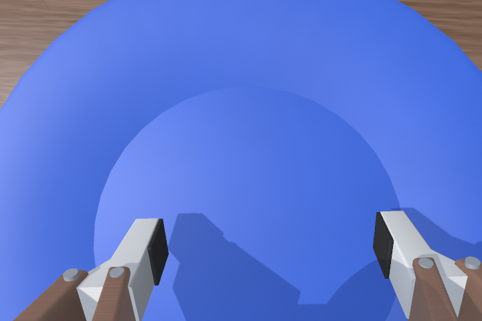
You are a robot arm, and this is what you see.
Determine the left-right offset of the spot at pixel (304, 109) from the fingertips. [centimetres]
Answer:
Looks like 1.6 cm right.
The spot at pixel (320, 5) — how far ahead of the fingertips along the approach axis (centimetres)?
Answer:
About 5.0 cm, forward only.
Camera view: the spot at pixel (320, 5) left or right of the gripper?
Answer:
From what I can see, right.
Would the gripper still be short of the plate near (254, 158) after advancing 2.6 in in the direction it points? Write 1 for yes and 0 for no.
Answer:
0
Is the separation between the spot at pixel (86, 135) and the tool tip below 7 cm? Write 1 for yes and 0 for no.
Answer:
0
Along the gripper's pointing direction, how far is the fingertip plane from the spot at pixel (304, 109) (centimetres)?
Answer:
About 3.9 cm along the axis.
